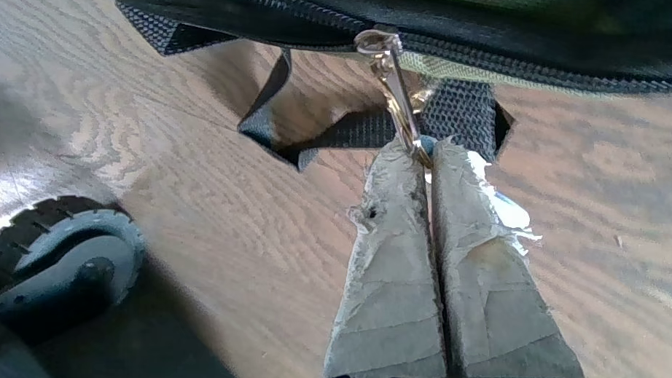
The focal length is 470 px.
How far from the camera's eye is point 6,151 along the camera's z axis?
0.671 metres

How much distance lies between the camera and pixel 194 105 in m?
0.408

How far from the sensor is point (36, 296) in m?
0.480

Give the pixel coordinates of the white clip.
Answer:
(393, 91)

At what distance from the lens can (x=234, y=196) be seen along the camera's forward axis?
1.435 feet

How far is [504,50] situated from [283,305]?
0.420m

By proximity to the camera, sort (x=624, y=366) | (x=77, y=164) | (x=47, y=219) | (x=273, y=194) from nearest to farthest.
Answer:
(x=624, y=366) < (x=273, y=194) < (x=47, y=219) < (x=77, y=164)

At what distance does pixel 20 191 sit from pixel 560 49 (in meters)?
0.802

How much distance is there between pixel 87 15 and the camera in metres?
0.434

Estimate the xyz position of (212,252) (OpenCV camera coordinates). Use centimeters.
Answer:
(-12.6, 6.6, 50.3)

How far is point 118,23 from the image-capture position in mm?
413

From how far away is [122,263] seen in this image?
0.557m

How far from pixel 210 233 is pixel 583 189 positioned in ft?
1.170

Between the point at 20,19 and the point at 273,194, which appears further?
the point at 20,19

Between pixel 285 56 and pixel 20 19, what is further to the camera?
pixel 20 19

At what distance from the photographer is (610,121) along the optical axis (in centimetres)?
23.1

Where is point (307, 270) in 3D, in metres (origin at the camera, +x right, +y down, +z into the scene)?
(-0.024, 0.074, 0.430)

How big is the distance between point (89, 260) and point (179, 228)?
10.0 cm
